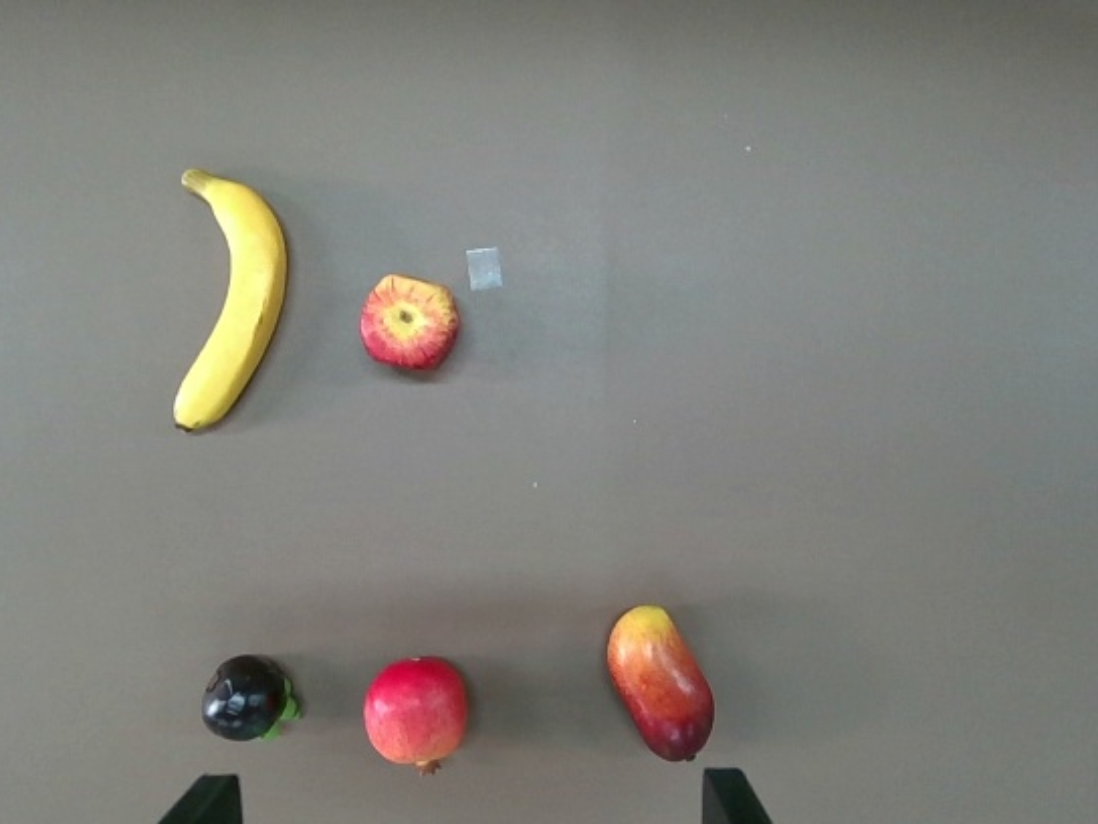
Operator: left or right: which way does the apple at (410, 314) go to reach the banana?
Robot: left
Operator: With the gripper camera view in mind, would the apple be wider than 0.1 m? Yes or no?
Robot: No
